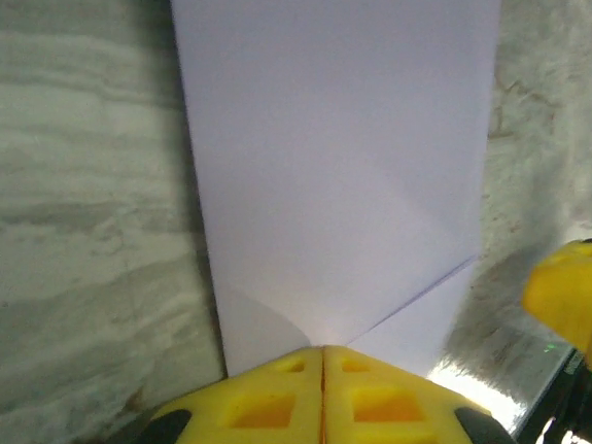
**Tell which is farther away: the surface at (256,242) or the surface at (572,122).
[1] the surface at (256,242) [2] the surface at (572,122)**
2

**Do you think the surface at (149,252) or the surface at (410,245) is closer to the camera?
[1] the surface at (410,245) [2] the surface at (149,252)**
2

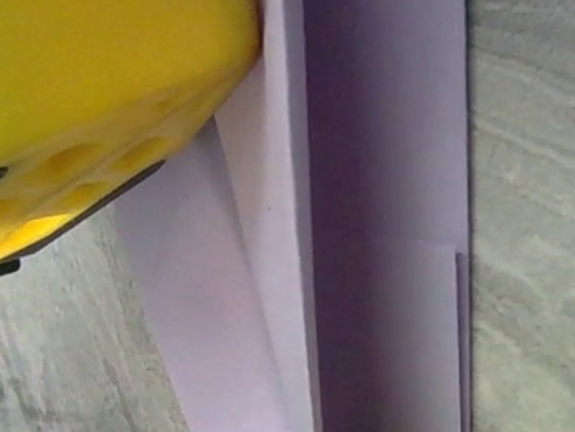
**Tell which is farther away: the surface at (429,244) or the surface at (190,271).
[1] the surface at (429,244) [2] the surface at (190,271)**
2

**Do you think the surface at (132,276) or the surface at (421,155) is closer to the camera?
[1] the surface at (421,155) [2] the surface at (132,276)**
1

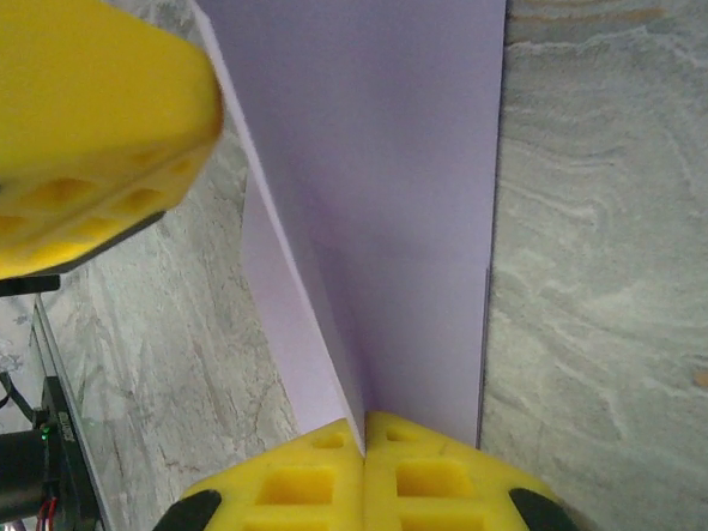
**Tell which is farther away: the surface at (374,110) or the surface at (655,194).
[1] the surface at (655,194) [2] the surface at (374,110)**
2

